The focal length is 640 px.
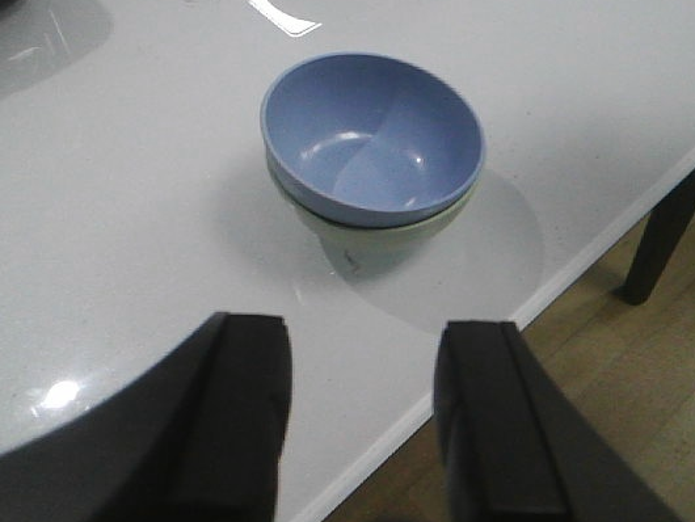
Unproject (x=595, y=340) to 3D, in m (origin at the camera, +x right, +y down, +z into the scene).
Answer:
(0.462, 0.147, 1.201)

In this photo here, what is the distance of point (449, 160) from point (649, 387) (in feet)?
3.047

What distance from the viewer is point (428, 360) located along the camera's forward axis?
1.214ft

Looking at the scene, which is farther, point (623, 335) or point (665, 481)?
point (623, 335)

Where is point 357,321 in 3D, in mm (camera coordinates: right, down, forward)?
(6, 36, 385)

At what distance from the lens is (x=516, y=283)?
1.294 ft

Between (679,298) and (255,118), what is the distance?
1.055 meters

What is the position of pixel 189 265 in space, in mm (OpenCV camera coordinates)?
(-100, 3, 412)

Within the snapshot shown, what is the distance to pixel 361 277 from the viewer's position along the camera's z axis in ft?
1.315

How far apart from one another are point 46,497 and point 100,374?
0.327 meters

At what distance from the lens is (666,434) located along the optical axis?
3.621 feet

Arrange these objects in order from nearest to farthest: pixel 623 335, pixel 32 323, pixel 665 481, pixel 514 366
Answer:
1. pixel 514 366
2. pixel 32 323
3. pixel 665 481
4. pixel 623 335

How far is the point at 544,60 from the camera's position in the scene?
0.503m

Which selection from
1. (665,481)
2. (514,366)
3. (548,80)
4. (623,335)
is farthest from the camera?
(623,335)

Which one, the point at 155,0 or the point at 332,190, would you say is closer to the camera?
the point at 332,190

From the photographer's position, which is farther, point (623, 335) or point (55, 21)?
point (623, 335)

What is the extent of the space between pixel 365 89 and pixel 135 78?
0.200 m

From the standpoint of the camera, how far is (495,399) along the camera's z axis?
9.2cm

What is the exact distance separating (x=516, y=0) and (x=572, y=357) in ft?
2.626

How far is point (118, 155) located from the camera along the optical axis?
465mm

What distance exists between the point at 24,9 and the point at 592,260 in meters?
0.514

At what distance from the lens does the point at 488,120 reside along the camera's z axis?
47.0cm

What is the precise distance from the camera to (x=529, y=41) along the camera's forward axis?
20.31 inches
